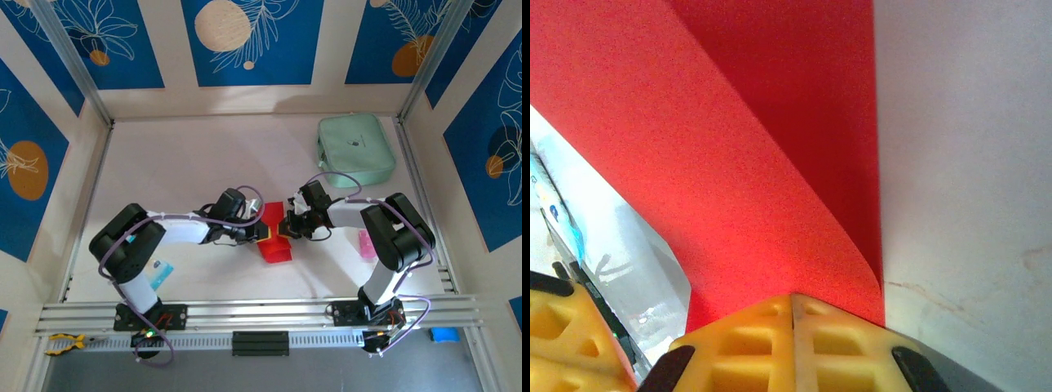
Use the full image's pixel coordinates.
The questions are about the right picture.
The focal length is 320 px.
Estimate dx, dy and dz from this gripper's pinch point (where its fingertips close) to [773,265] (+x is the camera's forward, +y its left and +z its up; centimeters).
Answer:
(0.2, 0.6, 1.3)

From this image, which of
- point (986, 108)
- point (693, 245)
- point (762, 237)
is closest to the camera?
point (986, 108)

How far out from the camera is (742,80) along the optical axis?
0.245ft

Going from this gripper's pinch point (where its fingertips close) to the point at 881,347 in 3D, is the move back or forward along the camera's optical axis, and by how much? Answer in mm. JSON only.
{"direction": "back", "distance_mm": 31}

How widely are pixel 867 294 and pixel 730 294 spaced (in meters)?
0.07

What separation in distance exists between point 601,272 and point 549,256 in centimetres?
41.8

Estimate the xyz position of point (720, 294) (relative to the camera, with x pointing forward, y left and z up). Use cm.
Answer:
(13.2, 2.8, -4.1)

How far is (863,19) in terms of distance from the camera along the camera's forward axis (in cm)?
5.1

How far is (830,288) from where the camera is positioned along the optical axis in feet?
0.27

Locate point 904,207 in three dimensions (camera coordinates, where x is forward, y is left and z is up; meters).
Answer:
(0.058, -0.021, -0.002)

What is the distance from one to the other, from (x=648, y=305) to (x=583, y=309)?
0.14m

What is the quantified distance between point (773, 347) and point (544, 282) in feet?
0.29

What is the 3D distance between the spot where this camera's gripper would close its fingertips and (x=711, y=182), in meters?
0.05

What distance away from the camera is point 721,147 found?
0.09m

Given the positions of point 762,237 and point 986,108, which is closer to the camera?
point 986,108

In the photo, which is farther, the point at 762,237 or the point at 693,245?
the point at 693,245

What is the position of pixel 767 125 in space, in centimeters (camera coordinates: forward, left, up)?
(7.5, 0.5, 1.6)

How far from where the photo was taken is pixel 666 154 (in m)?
0.12

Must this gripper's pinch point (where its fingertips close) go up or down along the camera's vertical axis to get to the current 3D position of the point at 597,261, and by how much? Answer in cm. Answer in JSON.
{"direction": "down", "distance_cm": 3.6}

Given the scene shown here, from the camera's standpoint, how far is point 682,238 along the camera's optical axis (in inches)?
5.34

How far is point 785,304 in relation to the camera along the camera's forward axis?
0.272 feet

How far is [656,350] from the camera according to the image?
27.2 centimetres

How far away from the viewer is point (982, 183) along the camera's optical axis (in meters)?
0.05

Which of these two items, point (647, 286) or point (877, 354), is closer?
point (877, 354)

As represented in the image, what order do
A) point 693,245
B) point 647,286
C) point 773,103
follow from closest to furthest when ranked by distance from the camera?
1. point 773,103
2. point 693,245
3. point 647,286

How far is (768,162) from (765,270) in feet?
0.12
